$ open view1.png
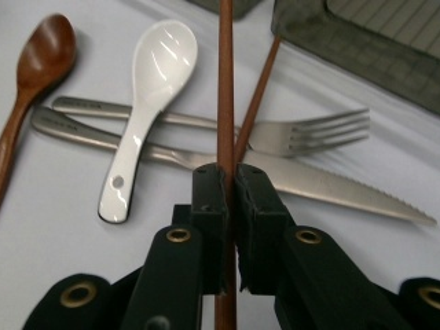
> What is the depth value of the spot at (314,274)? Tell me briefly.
That's 5.8 centimeters.
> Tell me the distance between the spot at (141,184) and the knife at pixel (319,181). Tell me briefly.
I get 9.5 centimeters.
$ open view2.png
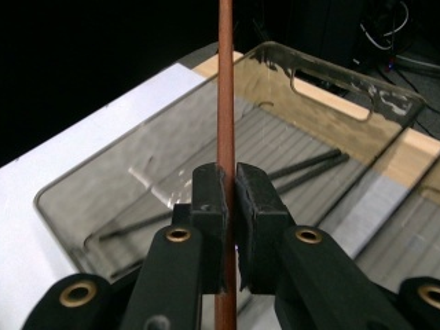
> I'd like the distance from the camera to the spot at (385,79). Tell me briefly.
It's about 139.7 centimeters away.
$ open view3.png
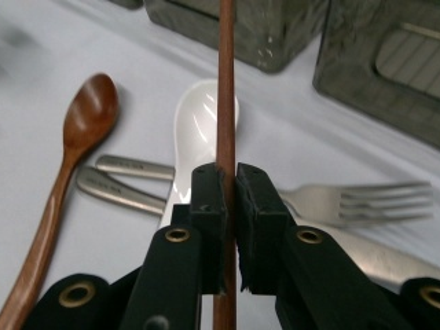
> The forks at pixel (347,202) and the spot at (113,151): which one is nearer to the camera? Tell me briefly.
The forks at pixel (347,202) is closer to the camera.
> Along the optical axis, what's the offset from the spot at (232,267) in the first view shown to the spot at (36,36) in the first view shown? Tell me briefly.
The spot at (36,36) in the first view shown is 11.6 centimeters farther back.
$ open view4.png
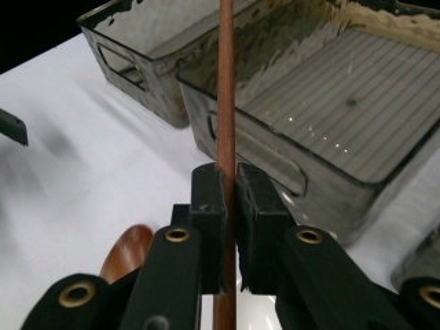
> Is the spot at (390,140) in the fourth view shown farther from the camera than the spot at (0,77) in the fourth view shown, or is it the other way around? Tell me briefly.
I think the spot at (0,77) in the fourth view shown.
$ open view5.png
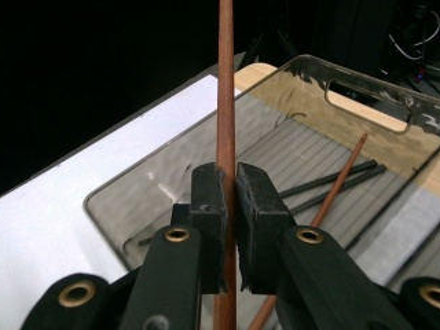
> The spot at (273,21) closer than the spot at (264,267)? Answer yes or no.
no
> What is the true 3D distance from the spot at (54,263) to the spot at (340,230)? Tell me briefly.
I'd say 26.1 centimeters.
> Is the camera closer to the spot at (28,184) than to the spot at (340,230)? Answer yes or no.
no
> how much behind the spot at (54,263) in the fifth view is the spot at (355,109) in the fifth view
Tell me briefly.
Approximately 5.3 centimeters.
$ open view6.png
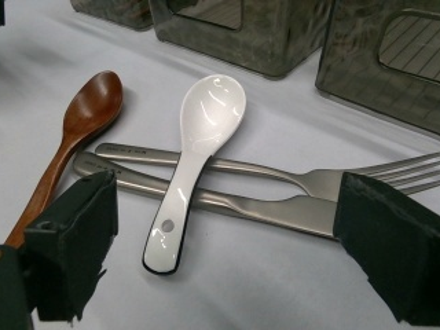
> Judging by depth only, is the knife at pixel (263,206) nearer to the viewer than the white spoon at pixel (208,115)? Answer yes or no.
yes
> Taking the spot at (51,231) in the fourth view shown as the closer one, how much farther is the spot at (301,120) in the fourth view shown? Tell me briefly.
4.0 centimeters, approximately.
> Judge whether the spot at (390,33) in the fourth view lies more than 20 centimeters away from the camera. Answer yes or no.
yes
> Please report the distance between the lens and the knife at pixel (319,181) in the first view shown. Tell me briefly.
It's roughly 15.5 centimeters from the lens.
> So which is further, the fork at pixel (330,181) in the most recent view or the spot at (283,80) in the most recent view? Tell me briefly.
The spot at (283,80) in the most recent view.
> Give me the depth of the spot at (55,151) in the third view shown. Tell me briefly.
The spot at (55,151) in the third view shown sits about 21.5 centimeters away.
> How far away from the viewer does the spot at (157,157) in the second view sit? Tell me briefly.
About 27.7 centimeters from the camera.
